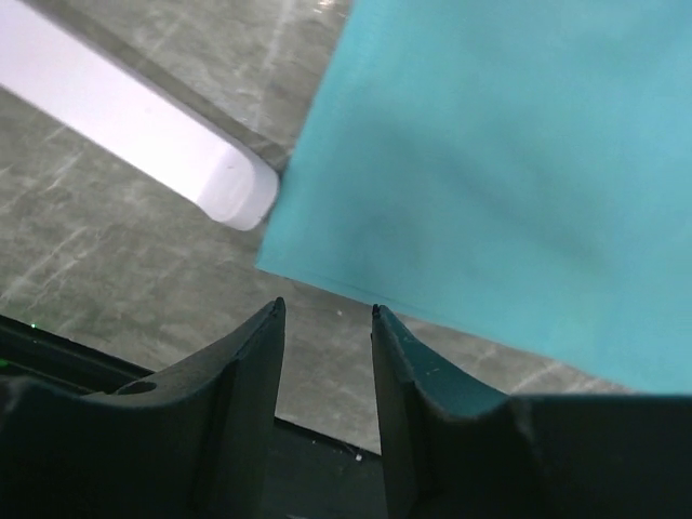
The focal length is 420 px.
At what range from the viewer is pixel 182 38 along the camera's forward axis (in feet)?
0.546

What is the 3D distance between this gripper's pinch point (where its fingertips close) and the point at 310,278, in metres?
0.069

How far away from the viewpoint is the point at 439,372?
8.7 centimetres

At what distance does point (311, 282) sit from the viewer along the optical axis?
218 millimetres

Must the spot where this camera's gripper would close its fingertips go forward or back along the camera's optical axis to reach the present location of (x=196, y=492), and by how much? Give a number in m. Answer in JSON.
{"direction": "back", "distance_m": 0.080}

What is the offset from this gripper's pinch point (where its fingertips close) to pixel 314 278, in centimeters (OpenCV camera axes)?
(-1.0, -0.9, 6.8)

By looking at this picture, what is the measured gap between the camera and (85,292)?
20.8 centimetres

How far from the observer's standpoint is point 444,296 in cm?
23.0

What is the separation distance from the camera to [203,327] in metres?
0.223

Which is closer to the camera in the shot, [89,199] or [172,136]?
[172,136]

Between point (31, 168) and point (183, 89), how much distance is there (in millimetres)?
76

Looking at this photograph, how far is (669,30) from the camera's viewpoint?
0.183 m

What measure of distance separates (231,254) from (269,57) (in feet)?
0.298

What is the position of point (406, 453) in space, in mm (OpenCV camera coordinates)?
(10, 31, 68)

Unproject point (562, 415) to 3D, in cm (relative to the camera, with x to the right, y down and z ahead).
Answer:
(1.7, 1.2, 3.2)

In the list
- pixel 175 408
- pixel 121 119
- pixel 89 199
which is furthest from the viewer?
pixel 89 199

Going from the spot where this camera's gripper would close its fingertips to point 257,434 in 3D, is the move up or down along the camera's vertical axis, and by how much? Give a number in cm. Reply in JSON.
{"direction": "down", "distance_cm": 2.5}

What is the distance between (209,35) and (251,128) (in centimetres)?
3.9

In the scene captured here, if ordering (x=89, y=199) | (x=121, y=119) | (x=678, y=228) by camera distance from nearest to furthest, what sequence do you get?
(x=121, y=119), (x=89, y=199), (x=678, y=228)

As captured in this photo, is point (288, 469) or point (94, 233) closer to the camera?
point (94, 233)

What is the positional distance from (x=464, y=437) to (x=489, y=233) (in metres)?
0.184

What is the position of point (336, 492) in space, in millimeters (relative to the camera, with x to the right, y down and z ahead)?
(-5, 155, 283)

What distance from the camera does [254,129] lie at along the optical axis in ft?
0.603

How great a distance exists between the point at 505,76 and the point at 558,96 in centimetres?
2.8

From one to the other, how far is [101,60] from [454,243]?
170mm

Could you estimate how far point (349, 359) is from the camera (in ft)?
0.793
